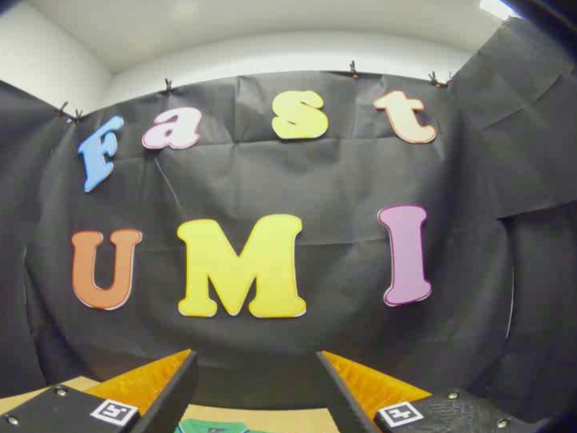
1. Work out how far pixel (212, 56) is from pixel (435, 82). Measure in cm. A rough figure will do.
roughly 174 cm
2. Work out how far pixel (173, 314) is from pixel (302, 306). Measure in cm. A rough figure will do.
roughly 35 cm
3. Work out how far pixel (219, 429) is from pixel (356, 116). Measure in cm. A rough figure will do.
roughly 121 cm
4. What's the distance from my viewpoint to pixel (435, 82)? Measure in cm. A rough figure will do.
95 cm.
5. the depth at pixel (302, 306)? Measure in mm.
620 mm, roughly.
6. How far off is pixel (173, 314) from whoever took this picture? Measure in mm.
601 mm.
